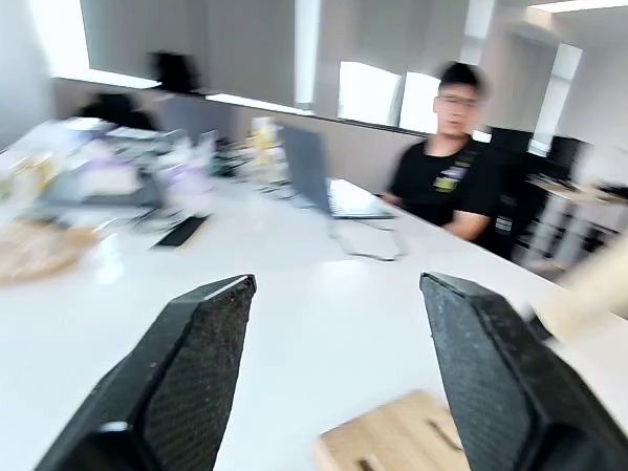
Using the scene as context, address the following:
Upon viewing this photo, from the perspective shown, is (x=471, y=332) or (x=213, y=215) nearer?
(x=471, y=332)

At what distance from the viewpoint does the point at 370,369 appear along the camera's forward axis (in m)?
0.377

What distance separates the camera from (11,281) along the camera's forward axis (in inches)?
16.47

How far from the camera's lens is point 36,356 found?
32.4 cm

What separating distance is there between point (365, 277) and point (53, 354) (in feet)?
1.511

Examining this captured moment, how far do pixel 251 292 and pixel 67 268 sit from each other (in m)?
0.509

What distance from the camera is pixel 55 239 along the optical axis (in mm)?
498

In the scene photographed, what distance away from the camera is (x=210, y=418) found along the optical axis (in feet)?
0.227

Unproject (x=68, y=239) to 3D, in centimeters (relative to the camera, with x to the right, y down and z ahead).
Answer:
(-38.5, 0.8, 52.3)

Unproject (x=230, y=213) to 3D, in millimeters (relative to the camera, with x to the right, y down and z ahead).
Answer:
(-213, -54, 828)

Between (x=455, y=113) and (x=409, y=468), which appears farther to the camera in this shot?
(x=455, y=113)

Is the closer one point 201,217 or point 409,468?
point 409,468

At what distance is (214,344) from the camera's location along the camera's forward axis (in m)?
0.073

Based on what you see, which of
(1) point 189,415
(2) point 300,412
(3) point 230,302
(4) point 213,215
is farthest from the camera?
(4) point 213,215

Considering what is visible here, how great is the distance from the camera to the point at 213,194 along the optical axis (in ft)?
3.142

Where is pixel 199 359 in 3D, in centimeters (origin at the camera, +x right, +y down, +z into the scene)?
(-2.4, 2.6, 6.6)

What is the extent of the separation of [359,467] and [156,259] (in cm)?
44.9

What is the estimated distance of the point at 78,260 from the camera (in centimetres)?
50.4

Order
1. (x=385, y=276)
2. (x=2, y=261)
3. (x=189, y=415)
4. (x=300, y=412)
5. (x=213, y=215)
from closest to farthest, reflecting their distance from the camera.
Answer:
1. (x=189, y=415)
2. (x=300, y=412)
3. (x=2, y=261)
4. (x=385, y=276)
5. (x=213, y=215)

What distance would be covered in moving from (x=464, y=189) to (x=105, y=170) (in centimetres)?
117.9

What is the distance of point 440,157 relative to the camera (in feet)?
4.301

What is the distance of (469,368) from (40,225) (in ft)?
2.106

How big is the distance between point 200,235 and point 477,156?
1088 mm
